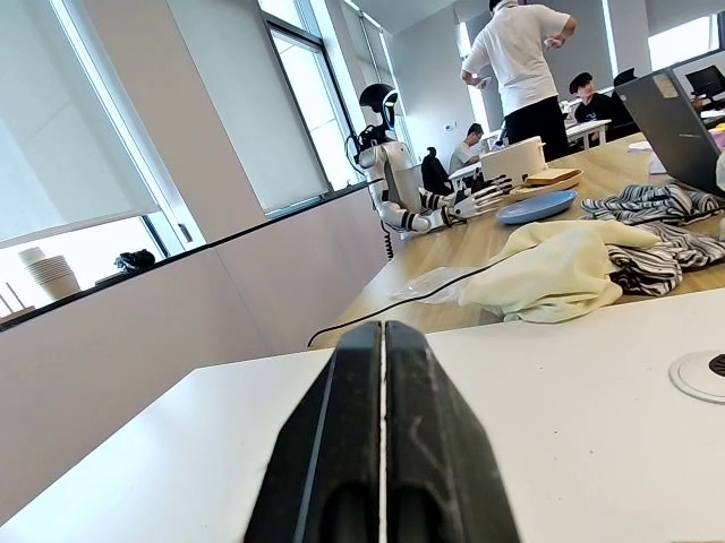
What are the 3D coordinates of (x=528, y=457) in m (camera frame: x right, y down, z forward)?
(0.107, 0.111, 0.239)

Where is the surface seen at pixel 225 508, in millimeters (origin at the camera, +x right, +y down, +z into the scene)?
(-127, 182, 296)

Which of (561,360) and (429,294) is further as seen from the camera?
(429,294)

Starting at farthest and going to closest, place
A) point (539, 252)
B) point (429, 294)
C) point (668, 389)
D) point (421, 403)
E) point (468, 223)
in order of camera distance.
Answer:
1. point (468, 223)
2. point (429, 294)
3. point (539, 252)
4. point (668, 389)
5. point (421, 403)

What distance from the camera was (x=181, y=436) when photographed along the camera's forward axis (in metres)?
0.438

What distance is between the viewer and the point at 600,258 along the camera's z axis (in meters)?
0.378

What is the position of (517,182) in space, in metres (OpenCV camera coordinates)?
(0.495, -0.397, 1.189)

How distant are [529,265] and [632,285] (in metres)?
0.115

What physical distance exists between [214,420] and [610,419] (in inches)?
16.83

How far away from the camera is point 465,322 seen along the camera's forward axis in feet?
1.476

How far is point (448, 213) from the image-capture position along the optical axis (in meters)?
1.117

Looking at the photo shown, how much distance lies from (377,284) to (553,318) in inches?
17.75

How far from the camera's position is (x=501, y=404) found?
0.956 feet

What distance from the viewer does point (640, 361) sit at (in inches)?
11.04

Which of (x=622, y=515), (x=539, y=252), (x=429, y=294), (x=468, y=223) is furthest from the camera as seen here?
(x=468, y=223)

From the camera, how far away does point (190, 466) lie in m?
0.372

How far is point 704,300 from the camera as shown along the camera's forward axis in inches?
12.47

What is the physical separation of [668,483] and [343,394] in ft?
0.747

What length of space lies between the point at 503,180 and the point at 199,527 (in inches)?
48.90

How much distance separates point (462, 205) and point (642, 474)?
99.3cm

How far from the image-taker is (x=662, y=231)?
46.7cm

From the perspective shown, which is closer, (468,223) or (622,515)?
(622,515)

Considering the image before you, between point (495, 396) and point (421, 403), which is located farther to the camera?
point (495, 396)
